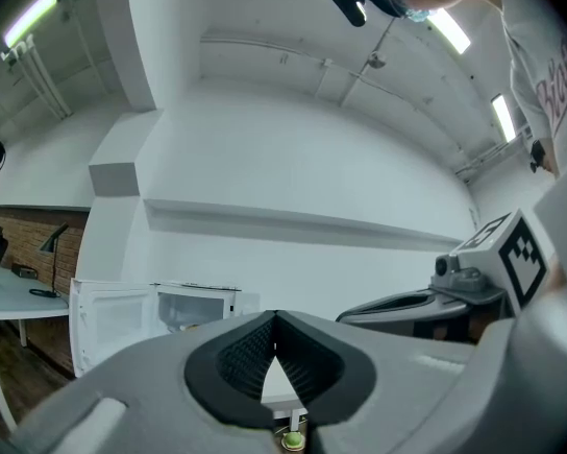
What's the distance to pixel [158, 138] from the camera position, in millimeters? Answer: Close to 832 millimeters.
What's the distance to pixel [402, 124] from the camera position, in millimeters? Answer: Close to 1848 millimeters.
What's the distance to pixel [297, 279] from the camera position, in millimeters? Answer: Close to 997 millimeters.
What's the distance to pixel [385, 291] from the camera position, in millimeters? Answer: Close to 1123 millimeters.
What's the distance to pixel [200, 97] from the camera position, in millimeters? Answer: Close to 1184 millimeters.
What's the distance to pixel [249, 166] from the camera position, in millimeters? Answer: Close to 1020 millimeters.
